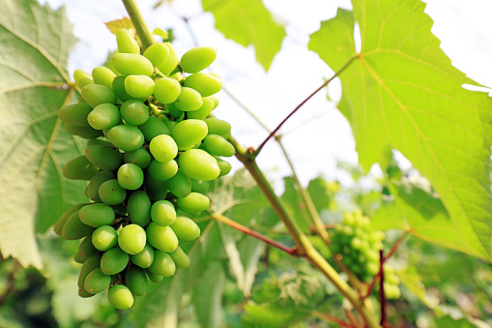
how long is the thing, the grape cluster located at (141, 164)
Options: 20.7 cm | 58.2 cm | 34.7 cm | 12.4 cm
12.4 cm
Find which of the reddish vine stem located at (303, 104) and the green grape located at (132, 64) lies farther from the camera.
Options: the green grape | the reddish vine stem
the reddish vine stem
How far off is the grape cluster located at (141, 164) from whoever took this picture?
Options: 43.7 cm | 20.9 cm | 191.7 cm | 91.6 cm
20.9 cm
